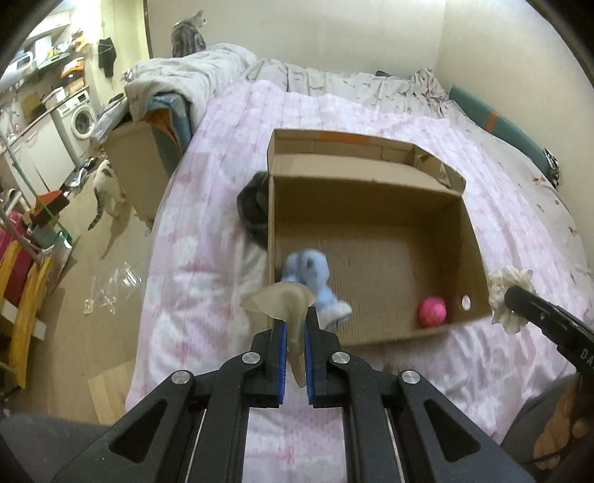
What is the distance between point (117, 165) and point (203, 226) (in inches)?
27.64

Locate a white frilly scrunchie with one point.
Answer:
(499, 289)

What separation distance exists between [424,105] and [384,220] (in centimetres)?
122.1

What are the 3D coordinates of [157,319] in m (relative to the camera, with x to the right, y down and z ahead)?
(-0.205, 0.100, 0.290)

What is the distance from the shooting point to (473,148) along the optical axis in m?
0.635

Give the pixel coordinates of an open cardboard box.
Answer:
[375,334]

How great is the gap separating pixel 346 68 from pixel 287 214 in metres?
1.577

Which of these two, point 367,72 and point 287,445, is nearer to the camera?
point 287,445

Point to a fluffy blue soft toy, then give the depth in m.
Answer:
[309, 269], 0.260 m

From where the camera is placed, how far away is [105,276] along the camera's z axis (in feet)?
2.777

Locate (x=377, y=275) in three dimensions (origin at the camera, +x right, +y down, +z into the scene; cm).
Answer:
(12.1, 3.3, 32.0)

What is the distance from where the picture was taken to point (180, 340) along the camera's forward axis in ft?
0.845

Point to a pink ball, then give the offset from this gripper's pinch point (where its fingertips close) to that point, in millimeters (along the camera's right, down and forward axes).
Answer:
(432,311), offset (194, 47, 141)

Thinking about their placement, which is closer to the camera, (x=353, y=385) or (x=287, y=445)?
(x=353, y=385)

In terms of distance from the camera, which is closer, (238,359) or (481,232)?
(238,359)

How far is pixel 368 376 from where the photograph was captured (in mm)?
67

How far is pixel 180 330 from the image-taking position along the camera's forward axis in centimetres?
26.7

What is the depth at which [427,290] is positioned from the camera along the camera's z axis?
1.029ft

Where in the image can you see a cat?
(106, 186)

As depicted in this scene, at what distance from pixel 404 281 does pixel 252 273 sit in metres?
0.230

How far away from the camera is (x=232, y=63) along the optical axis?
2.338ft

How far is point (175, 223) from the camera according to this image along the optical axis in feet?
1.216
